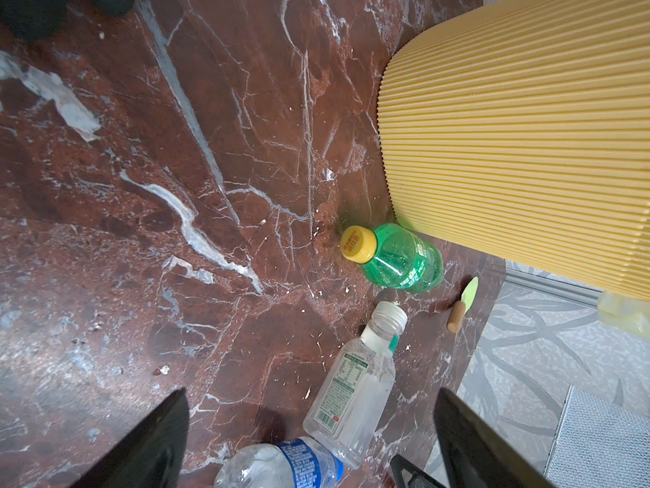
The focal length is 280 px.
- If one were laid flat on top of the other, which could completely hide the other from above, the green bottle seen at (x=402, y=261) or the yellow cap seen at (x=358, y=241)?
A) the yellow cap B) the green bottle
- B)
- Does the yellow cap seen at (x=358, y=241) need a smaller clear spot on the shelf than the green bottle seen at (x=402, y=261) before the robot sets it down?
A) no B) yes
- B)
